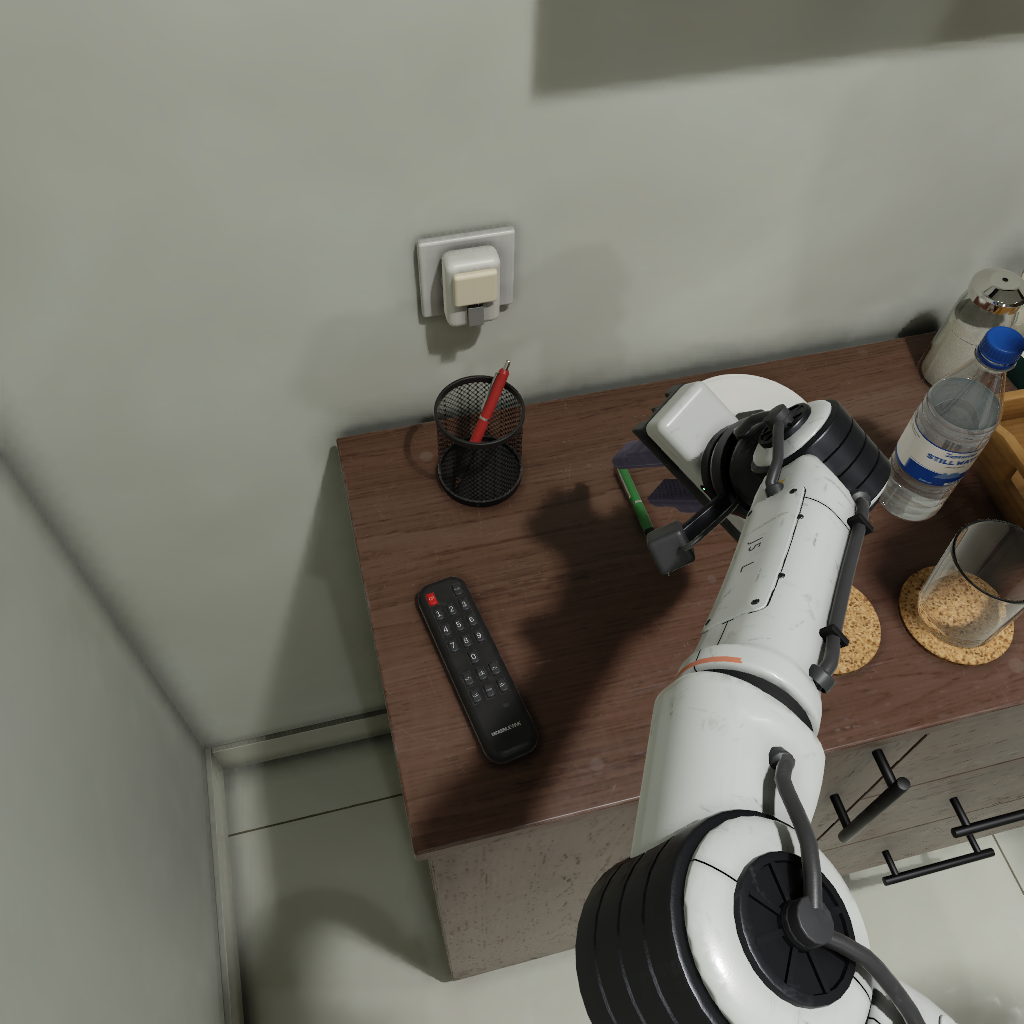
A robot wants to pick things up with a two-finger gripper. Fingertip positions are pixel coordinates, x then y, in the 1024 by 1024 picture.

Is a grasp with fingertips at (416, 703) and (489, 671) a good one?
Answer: No

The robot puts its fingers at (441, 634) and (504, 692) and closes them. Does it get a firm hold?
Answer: No

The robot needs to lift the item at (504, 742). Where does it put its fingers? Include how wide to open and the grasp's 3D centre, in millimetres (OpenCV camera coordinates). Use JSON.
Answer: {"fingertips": [[438, 683], [510, 654]], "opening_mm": 67, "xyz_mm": [-32, 134, 810]}

